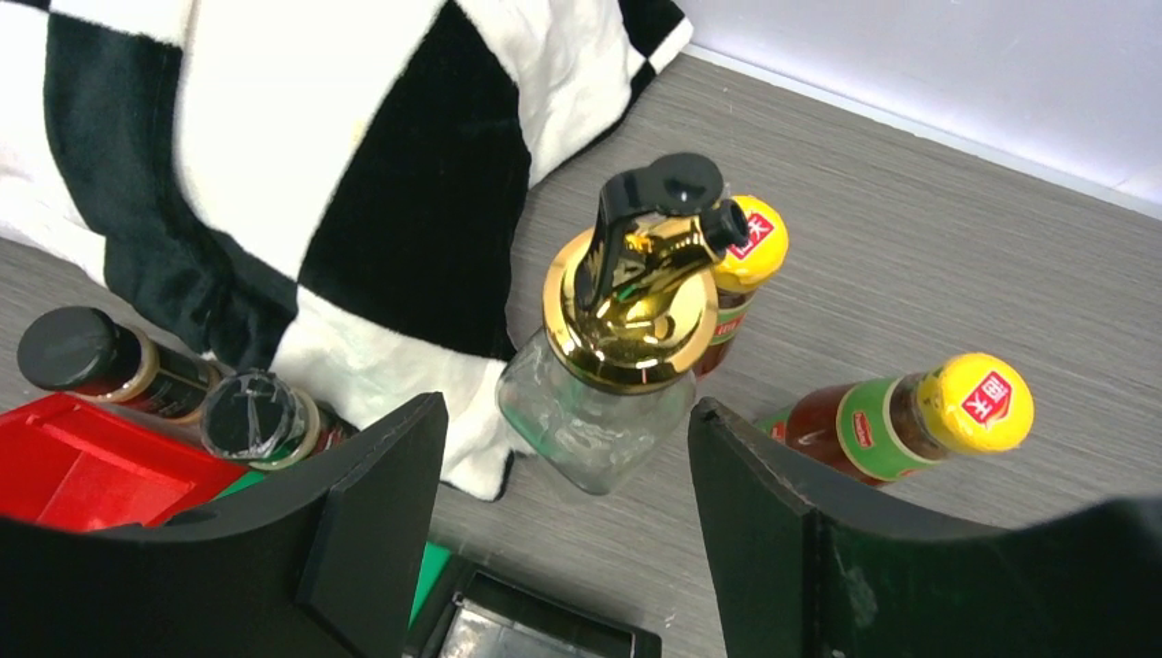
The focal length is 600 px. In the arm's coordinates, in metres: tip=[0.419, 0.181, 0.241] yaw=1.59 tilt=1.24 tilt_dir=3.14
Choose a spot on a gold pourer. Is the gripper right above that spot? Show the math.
Gold pourer: at (631, 298)
Going straight down, the gripper lands at: (561, 408)
Offset right in the image: about 0.010 m
Offset up in the image: about 0.007 m
Image right, in the arm's axes = (cos(yaw), sin(yaw)) = (cos(1.59), sin(1.59)) = (-0.019, 1.000)
Image up, in the arm's axes = (-sin(yaw), cos(yaw)) = (-1.000, -0.019)
Move = offset right * image right + offset up * image up = 0.010 * (-0.019, 1.000) + 0.007 * (-1.000, -0.019) = (-0.007, 0.010) m
New position = tip + move = (0.419, 0.181) + (-0.007, 0.010) = (0.412, 0.191) m
Length of the move = sqrt((-0.007)^2 + 0.010^2) = 0.012 m
Lined up (within 0.02 m)? 0.012 < 0.02, so yes
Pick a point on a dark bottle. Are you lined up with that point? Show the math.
Dark bottle: at (91, 357)
Going straight down, the gripper lands at: (561, 408)
Offset right in the image: about -0.207 m
Offset up in the image: about 0.049 m
Image right, in the arm's axes = (cos(yaw), sin(yaw)) = (cos(1.59), sin(1.59)) = (-0.019, 1.000)
Image up, in the arm's axes = (-sin(yaw), cos(yaw)) = (-1.000, -0.019)
Move = offset right * image right + offset up * image up = -0.207 * (-0.019, 1.000) + 0.049 * (-1.000, -0.019) = (-0.045, -0.208) m
New position = tip + move = (0.419, 0.181) + (-0.045, -0.208) = (0.374, -0.027) m
Length of the move = sqrt((-0.045)^2 + (-0.208)^2) = 0.213 m
Lined up (within 0.02 m)? 0.213 >= 0.02, so no
